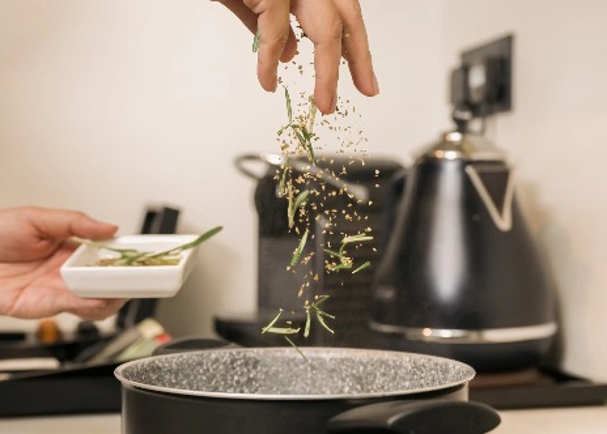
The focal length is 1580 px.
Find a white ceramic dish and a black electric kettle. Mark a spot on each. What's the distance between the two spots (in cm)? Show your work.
White ceramic dish: at (128, 276), depth: about 123.1 cm
Black electric kettle: at (463, 263), depth: about 136.2 cm
Difference in the image plane: about 27.4 cm
Depth difference = 136.2 - 123.1 = 13.1 cm
Straight-line distance = sqrt(difference in the image plane^2 + depth difference^2) = sqrt(27.4^2 + 13.1^2) = 30.4 cm
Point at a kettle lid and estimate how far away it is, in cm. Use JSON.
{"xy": [463, 148], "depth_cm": 141.3}
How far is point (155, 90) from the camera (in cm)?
183.2
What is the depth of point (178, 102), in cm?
183.2
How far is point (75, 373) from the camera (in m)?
1.322
